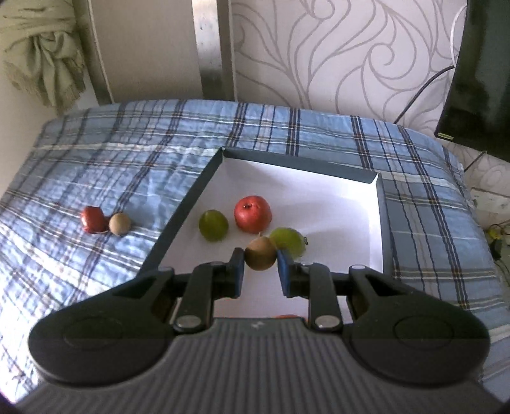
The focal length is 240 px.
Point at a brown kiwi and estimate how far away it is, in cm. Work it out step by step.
Location: (261, 252)
Opposite edges: (248, 266), (272, 243)
Size in pixels = sqrt((272 - 248)^2 + (266 - 243)^2) = 33 px
Real size ≈ 1.9 cm
Distance = focal length * real size / size in pixels = 240 * 1.9 / 33 = 13.8 cm
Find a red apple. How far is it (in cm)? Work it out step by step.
Location: (252, 211)
Opposite edges: (235, 220), (270, 209)
Size in pixels = sqrt((270 - 235)^2 + (220 - 209)^2) = 37 px
Real size ≈ 3.2 cm
Distance = focal length * real size / size in pixels = 240 * 3.2 / 37 = 20.8 cm
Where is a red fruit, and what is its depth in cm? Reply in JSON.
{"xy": [92, 217], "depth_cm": 21.0}
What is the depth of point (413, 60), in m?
0.356
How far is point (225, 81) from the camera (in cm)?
44.7
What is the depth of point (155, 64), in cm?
43.4
